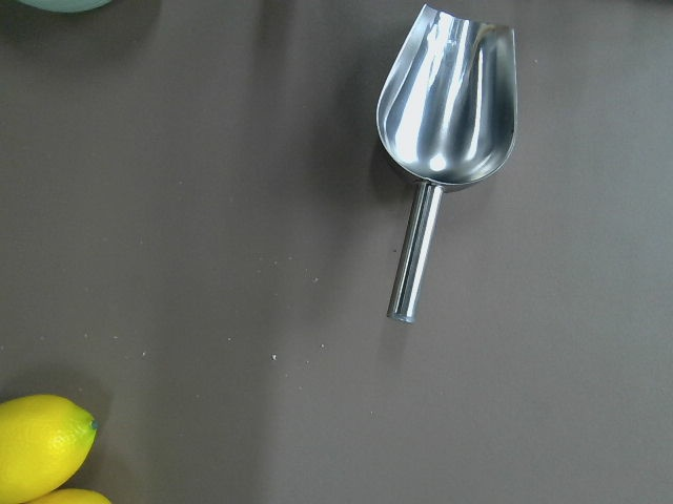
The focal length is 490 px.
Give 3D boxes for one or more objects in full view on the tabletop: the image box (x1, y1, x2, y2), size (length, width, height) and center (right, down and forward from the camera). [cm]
metal scoop: [376, 5, 516, 322]; [22.5, 9.3, 5.6]; [7.5, -6.6, 34.5] cm

